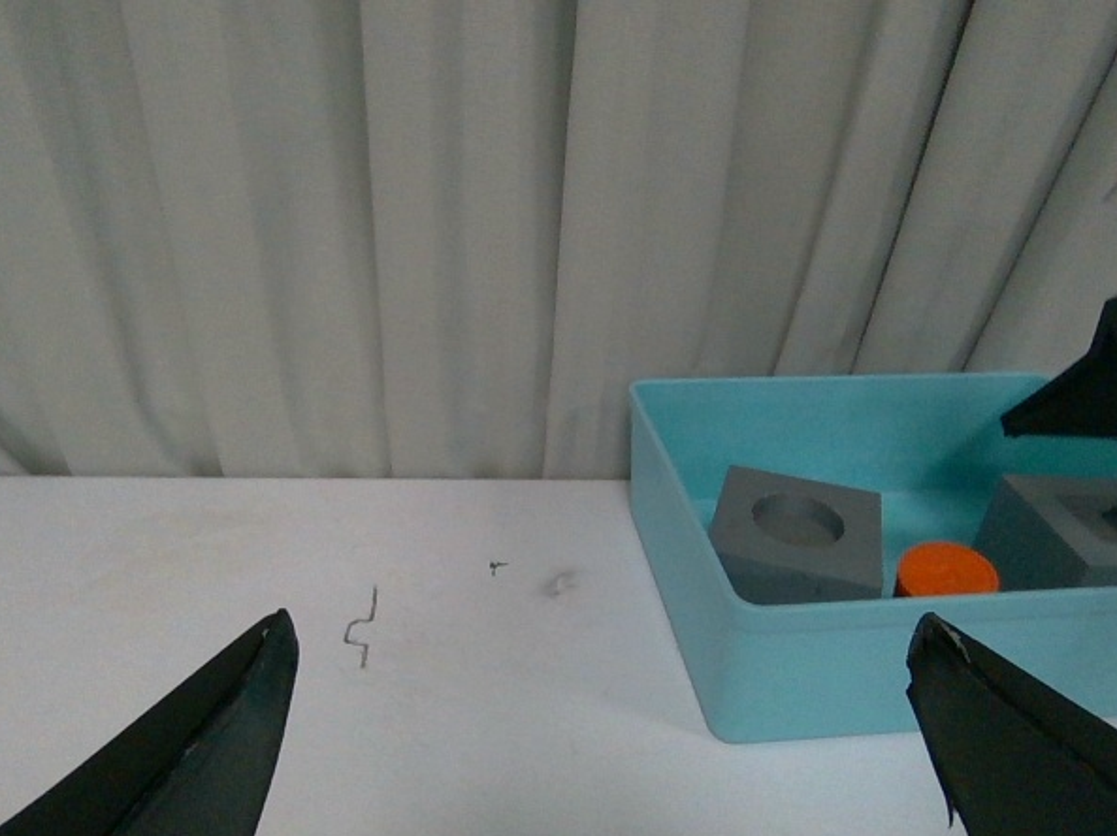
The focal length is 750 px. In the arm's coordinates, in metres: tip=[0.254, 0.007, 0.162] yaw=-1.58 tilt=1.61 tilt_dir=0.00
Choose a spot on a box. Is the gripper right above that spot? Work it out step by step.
Box: at (803, 680)
Spot straight below the gripper: below the picture
Offset right in the picture ≈ 0.134 m
Offset up in the picture ≈ 0.189 m
Picture right, in the arm's axes = (cos(yaw), sin(yaw)) = (cos(-1.58), sin(-1.58)) = (-0.009, -1.000)
Picture up, in the arm's axes = (-sin(yaw), cos(yaw)) = (1.000, -0.009)
Move = offset right · picture right + offset up · picture up = 0.134 · (-0.009, -1.000) + 0.189 · (1.000, -0.009) = (0.188, -0.136) m
New position = tip + move = (0.254, 0.007) + (0.188, -0.136) = (0.442, -0.129) m
Distance to move = √(0.188² + (-0.136)²) = 0.232 m
Lined up (within 0.02 m)? 0.232 ≥ 0.02, so no
